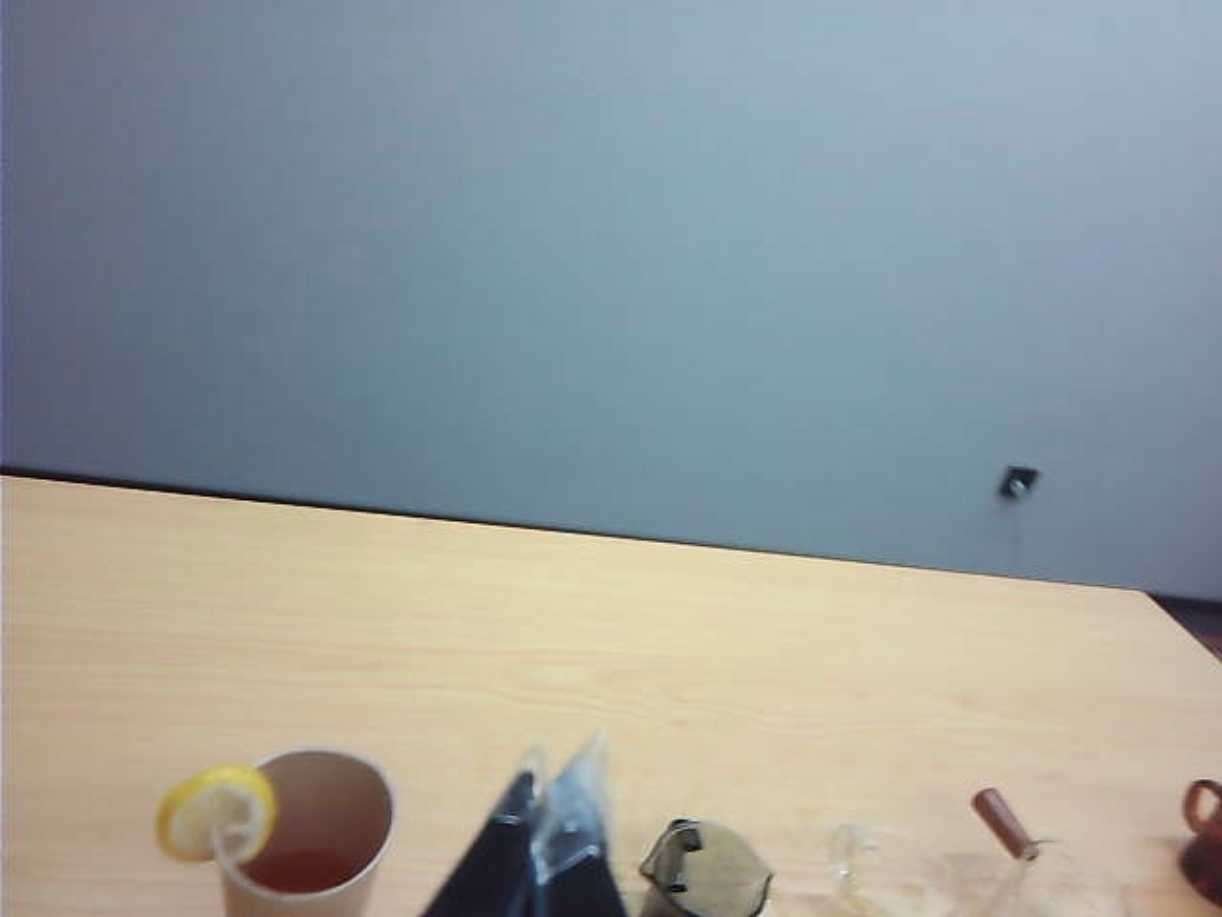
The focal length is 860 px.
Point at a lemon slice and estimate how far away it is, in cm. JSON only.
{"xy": [214, 814], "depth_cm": 35.6}
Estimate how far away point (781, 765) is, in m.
0.59
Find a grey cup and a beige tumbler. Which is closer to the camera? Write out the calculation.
Grey cup: at (707, 868), depth ≈ 46.3 cm
Beige tumbler: at (306, 841), depth ≈ 41.2 cm
Depths: 41.2 < 46.3
Closer to the camera: beige tumbler
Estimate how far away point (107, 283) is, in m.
1.72
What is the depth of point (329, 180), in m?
1.65
